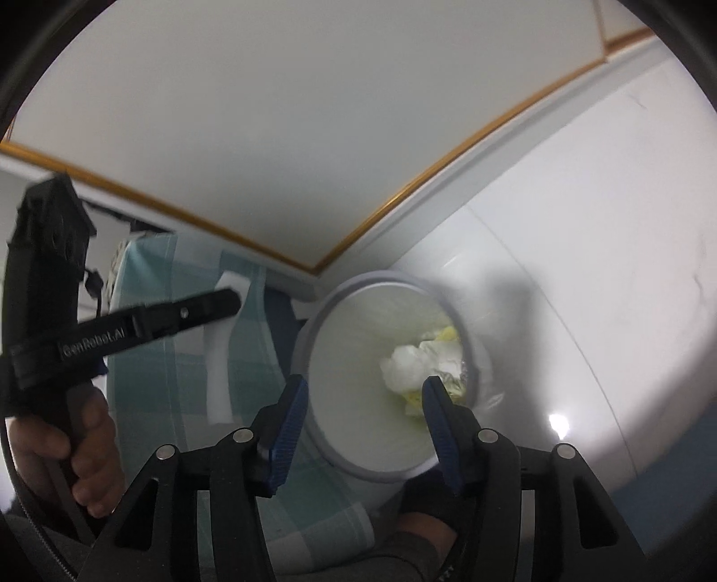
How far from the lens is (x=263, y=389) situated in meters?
0.321

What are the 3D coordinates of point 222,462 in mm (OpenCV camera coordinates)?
(-40, 44, 62)

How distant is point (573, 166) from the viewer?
0.993 feet

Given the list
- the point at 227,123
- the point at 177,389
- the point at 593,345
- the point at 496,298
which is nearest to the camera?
the point at 227,123

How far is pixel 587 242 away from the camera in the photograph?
0.287 m

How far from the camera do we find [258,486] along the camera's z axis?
0.205ft

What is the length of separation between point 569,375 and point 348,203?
369mm

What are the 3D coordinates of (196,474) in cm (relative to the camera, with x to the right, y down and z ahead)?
(-5.0, 5.0, 6.0)

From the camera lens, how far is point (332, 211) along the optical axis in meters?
0.333

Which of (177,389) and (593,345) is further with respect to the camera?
(593,345)

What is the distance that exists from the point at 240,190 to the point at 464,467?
0.306 metres

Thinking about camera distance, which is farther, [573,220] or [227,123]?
[573,220]

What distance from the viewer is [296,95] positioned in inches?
7.68

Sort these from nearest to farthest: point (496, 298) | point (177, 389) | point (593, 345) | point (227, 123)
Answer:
point (227, 123), point (177, 389), point (593, 345), point (496, 298)

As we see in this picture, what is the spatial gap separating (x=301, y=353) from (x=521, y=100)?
1.476ft

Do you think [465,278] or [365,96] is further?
[465,278]

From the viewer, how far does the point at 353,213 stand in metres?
0.348

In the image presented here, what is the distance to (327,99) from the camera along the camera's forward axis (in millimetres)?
210

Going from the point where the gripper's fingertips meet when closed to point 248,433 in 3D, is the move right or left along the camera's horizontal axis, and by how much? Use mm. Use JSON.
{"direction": "left", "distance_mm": 38}

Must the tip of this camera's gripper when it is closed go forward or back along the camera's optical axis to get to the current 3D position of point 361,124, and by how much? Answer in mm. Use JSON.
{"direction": "forward", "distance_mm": 116}

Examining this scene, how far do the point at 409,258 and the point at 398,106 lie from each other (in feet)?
0.853

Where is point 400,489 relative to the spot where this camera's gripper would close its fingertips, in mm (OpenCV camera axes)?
(54, 229, 211)

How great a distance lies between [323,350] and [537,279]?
0.304 metres

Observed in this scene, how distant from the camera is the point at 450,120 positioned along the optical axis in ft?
0.879

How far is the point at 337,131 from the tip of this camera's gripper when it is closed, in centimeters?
25.3

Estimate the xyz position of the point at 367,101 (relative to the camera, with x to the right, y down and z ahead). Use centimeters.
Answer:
(0.4, -21.4, 22.4)

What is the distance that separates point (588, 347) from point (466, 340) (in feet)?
0.736
